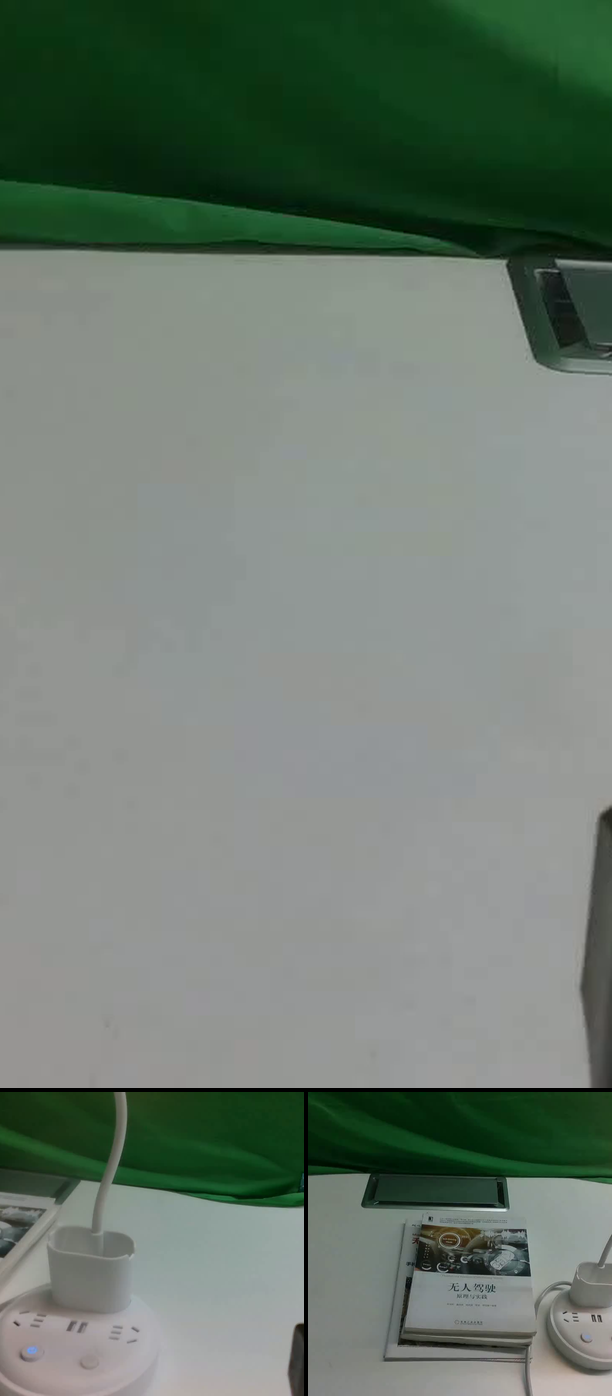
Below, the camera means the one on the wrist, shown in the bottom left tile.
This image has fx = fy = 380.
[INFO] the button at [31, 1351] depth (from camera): 276 mm
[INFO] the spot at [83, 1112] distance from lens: 579 mm
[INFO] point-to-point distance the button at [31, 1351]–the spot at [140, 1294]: 140 mm
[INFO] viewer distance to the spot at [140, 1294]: 394 mm
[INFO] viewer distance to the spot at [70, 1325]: 304 mm
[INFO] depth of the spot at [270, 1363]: 322 mm
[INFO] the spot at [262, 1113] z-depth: 555 mm
